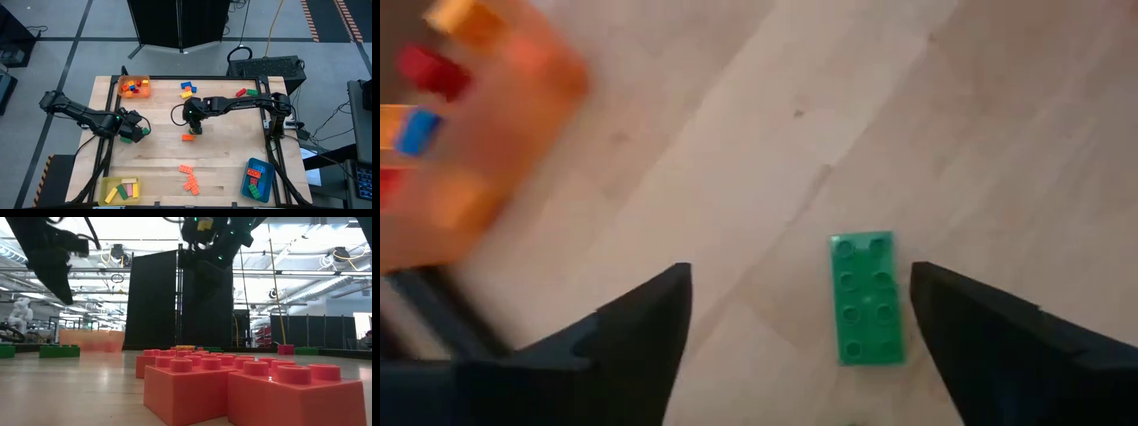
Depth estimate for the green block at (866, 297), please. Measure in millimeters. Approx. 186 millimetres
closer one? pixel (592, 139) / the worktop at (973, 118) The worktop at (973, 118)
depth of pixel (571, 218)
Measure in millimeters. Approx. 247 millimetres
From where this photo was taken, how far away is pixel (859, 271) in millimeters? Approx. 189 millimetres
